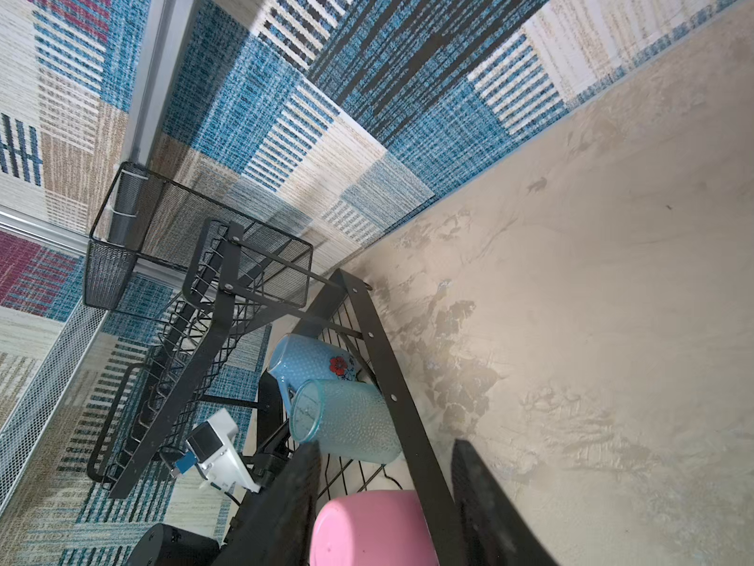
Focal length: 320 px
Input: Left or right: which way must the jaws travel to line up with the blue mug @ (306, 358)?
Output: left
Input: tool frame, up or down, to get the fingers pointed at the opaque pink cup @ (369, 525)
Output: down
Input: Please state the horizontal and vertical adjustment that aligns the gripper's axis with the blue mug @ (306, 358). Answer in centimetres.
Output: left by 10.7, down by 18.9
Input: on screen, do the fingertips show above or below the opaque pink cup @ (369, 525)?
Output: above
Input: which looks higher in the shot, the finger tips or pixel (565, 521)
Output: the finger tips
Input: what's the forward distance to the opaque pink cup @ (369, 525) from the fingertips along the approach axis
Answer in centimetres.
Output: 8.0
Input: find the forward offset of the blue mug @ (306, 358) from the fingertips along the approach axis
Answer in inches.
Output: 10.8
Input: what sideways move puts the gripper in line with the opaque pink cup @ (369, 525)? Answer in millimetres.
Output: left by 13
